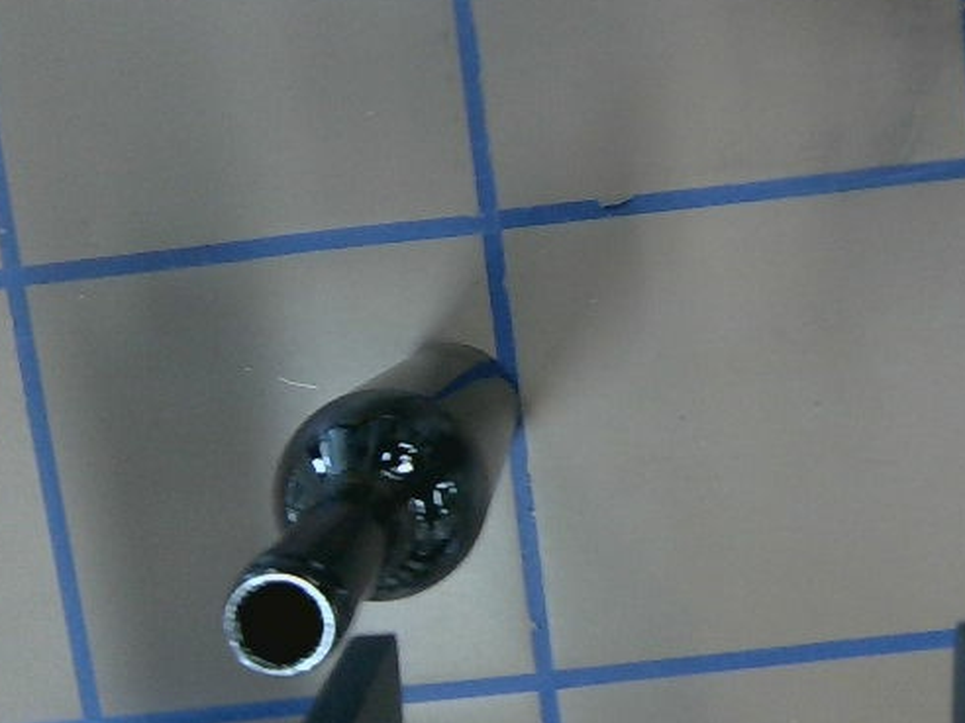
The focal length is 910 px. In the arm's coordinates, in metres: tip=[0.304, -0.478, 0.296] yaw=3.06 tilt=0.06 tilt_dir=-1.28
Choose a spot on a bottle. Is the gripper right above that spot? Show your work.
Bottle: at (387, 473)
Where the gripper would land: (641, 408)
Gap right in the picture ≈ -0.084 m
Gap up in the picture ≈ 0.005 m (measured parallel to the ground, though from here the point appears below the landing spot)
Picture right, in the arm's axes = (cos(yaw), sin(yaw)) = (cos(3.06), sin(3.06)) = (-0.997, 0.082)
Picture up, in the arm's axes = (-sin(yaw), cos(yaw)) = (-0.082, -0.997)
Move = gap right · picture right + gap up · picture up = -0.084 · (-0.997, 0.082) + 0.005 · (-0.082, -0.997) = (0.083, -0.012) m
Target = tip + move = (0.304, -0.478) + (0.083, -0.012) = (0.387, -0.490) m
Length of the move = √(0.083² + (-0.012)²) = 0.084 m
Lined up (within 0.02 m)? 0.084 ≥ 0.02, so no
